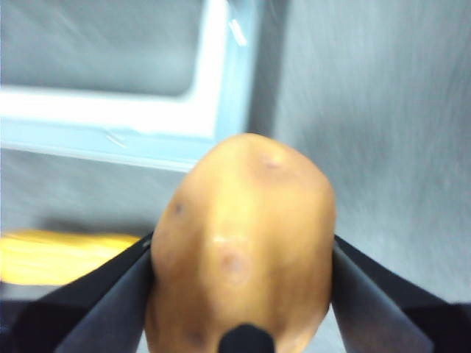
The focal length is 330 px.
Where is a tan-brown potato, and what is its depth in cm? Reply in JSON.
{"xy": [243, 240], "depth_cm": 8.6}
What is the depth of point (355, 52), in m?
0.23
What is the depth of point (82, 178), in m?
0.27
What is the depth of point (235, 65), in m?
0.25
